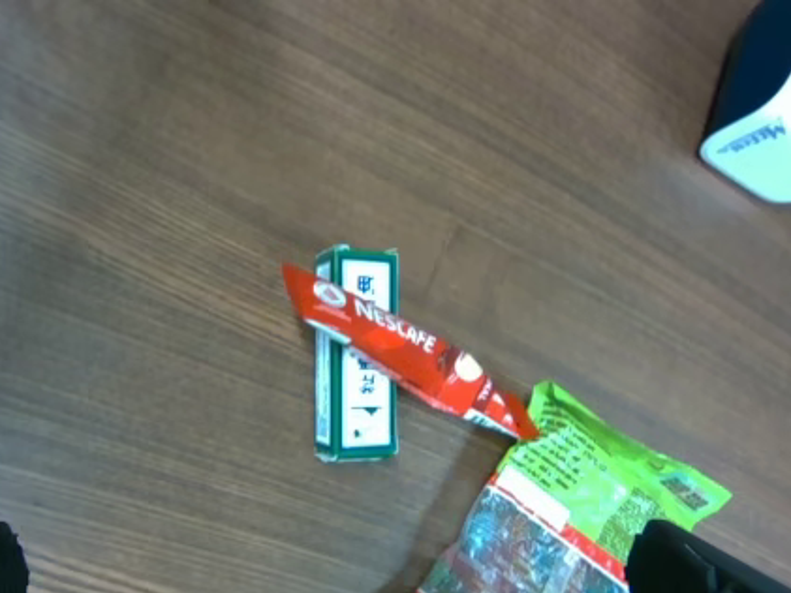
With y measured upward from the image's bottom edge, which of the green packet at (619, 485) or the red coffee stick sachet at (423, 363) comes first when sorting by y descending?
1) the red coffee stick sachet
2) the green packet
1

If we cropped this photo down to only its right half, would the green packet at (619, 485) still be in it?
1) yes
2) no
1

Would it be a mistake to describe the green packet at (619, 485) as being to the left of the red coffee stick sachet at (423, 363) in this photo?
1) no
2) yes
2

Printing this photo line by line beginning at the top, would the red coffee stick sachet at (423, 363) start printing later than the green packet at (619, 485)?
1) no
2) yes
1

